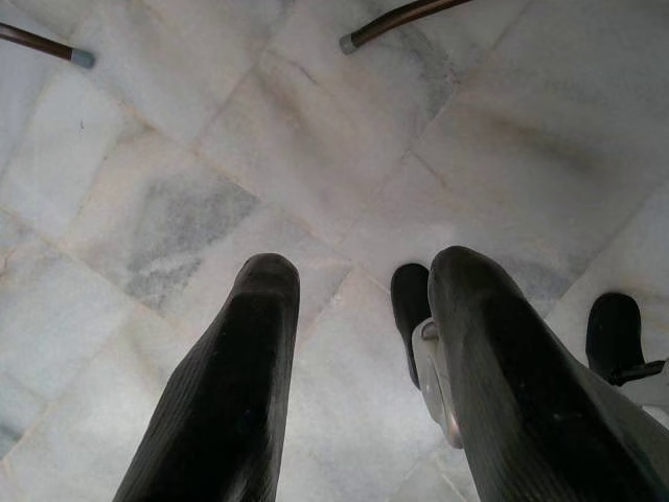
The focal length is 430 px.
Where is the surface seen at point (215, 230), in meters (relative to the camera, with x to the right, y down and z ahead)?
(-0.189, -0.031, 0.663)

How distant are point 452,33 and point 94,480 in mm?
898

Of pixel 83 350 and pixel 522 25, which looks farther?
pixel 83 350

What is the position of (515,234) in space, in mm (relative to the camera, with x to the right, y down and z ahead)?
(265, -23, 628)

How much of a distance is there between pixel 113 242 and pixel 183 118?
22.6cm

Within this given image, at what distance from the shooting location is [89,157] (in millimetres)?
678

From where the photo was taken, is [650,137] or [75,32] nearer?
[650,137]

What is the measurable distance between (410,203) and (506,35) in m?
0.286

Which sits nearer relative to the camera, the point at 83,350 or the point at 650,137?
the point at 650,137

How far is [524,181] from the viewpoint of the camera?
62.6 cm

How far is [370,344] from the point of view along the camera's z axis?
645mm

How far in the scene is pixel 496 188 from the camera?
24.78 inches

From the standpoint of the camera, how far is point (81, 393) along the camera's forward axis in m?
0.688

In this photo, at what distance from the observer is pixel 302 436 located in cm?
65.5

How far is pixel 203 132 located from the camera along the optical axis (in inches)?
26.06

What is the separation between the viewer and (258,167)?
65.6 centimetres

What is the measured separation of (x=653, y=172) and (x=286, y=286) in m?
0.715

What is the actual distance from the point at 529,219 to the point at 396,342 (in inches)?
10.58

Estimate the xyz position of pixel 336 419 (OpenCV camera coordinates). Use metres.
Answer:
(-0.001, 0.260, 0.650)

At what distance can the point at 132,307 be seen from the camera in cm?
67.8

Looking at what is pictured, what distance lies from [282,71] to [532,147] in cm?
39.2
